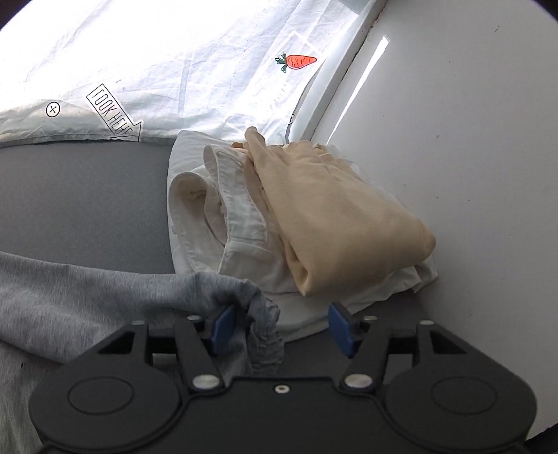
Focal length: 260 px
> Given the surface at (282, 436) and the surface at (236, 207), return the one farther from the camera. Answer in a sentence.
Of the surface at (282, 436) and the surface at (236, 207), the more distant from the viewpoint is the surface at (236, 207).
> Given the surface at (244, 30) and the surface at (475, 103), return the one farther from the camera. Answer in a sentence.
Of the surface at (244, 30) and the surface at (475, 103), the more distant from the viewpoint is the surface at (244, 30).
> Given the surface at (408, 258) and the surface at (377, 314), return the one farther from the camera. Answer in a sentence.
Of the surface at (408, 258) and the surface at (377, 314), the more distant from the viewpoint is the surface at (377, 314).
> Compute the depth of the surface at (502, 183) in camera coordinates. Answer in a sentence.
The surface at (502, 183) lies at roughly 0.240 m from the camera.
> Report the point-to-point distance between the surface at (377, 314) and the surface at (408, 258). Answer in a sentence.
From the surface at (377, 314) to the surface at (408, 258) it is 0.088 m.
